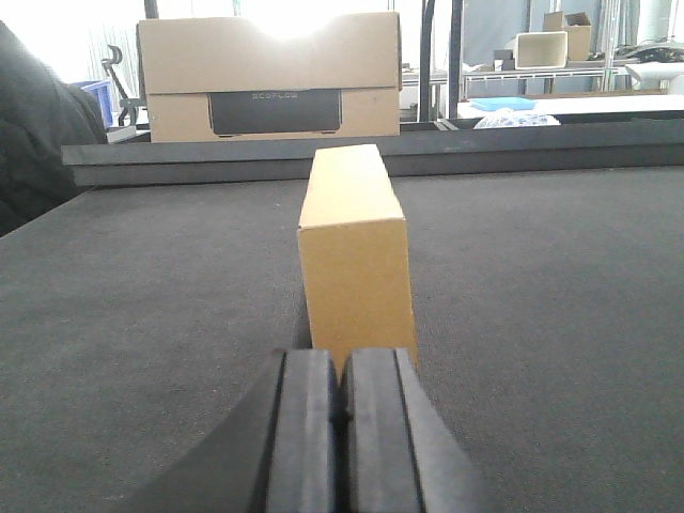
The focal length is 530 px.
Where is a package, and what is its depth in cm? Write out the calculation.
Location: (354, 258)
Opposite edges: (302, 265), (408, 254)
Apparent size = √((408 - 302)² + (265 - 254)²) = 107 px
Physical size ≈ 5.3 cm
Distance from the camera = focal length × physical size / apparent size = 530 × 5.3 / 107 = 26.3 cm
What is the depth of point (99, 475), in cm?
31.0
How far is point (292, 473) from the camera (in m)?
0.078
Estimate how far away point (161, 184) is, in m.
1.031
